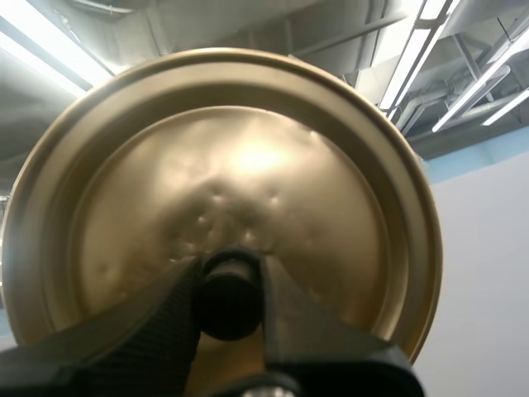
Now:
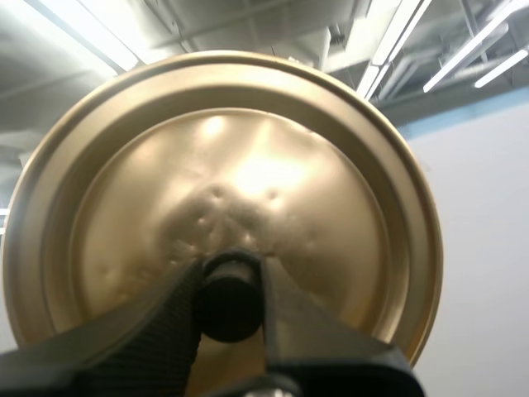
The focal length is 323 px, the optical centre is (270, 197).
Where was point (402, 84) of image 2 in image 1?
[410, 126]
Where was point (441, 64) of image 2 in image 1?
[448, 106]
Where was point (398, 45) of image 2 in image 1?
[404, 89]
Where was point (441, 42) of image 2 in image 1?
[446, 85]
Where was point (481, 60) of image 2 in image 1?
[487, 101]
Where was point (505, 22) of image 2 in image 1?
[506, 64]
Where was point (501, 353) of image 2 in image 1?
out of view
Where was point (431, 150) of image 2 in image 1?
[443, 198]
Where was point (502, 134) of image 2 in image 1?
[514, 180]
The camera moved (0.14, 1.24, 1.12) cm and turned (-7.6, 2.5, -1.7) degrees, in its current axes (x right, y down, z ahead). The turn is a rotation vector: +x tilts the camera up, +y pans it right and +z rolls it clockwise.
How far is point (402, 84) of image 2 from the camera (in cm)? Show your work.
In image 1: (410, 126)
Lens distortion: small
With the camera's turn undone = (410, 126) rotated by (7.6, -2.5, 1.7) degrees = (401, 85)
Parallax in x = 401 − 402 = -1 px, too small to triangulate
Estimated depth ≈ 365.6 cm
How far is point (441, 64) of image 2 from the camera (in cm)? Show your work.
In image 1: (448, 106)
Lens distortion: small
With the camera's turn undone = (448, 106) rotated by (7.6, -2.5, 1.7) degrees = (441, 66)
Parallax in y = 66 − 64 = 2 px, too small to triangulate
Estimated depth ≈ 330.7 cm
